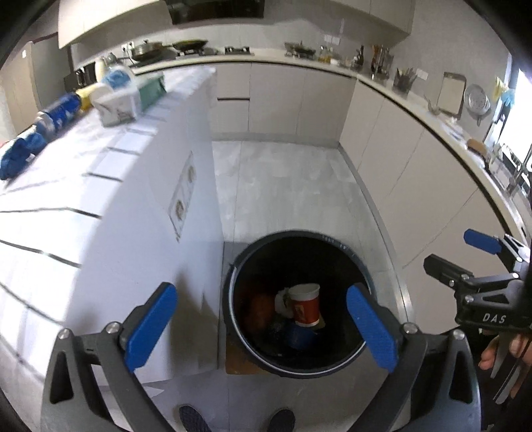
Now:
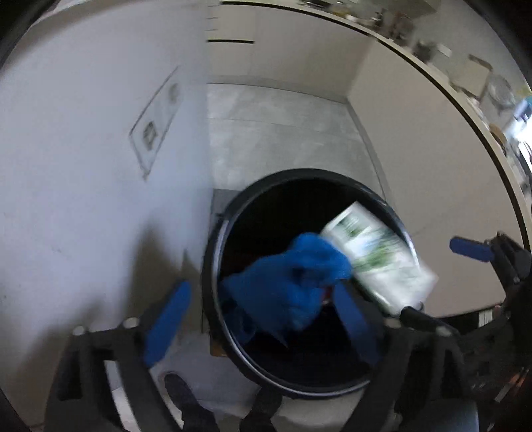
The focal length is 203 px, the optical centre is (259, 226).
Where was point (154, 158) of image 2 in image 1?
[182, 225]
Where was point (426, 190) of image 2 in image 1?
[415, 219]
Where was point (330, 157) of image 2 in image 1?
[326, 203]
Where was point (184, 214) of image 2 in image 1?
[201, 264]
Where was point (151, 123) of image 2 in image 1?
[179, 201]
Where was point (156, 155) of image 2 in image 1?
[183, 223]
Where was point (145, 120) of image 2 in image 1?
[175, 200]
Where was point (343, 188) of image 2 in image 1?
[313, 239]
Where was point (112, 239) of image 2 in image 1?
[163, 279]
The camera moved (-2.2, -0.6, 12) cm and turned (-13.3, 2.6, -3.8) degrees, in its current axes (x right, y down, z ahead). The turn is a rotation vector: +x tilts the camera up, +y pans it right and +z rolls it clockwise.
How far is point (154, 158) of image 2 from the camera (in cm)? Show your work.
Match in image 1: (182, 225)
Lens distortion: too large to triangulate
Depth by eye ≈ 23.7 cm
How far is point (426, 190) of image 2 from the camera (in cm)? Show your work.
Match in image 1: (415, 219)
Lens distortion: too large to triangulate
Depth by eye ≈ 72.8 cm
